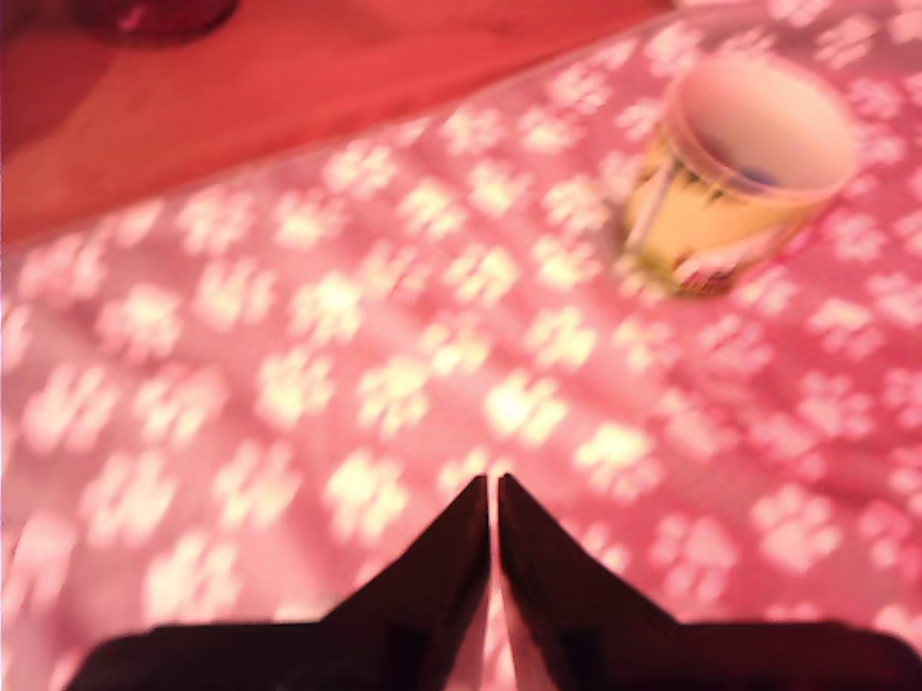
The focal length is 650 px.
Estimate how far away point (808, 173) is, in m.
0.290
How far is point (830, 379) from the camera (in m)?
0.304
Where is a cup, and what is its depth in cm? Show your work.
Position in the image: (706, 232)
Edge pixels: (665, 109), (793, 236)
Size in pixels = √((793 − 665)² + (236 − 109)²) = 180 px
Actual size ≈ 7.6 cm
Depth = focal length × actual size ÷ size in pixels = 650 × 7.6 ÷ 180 = 27.4 cm
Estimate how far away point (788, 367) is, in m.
0.305
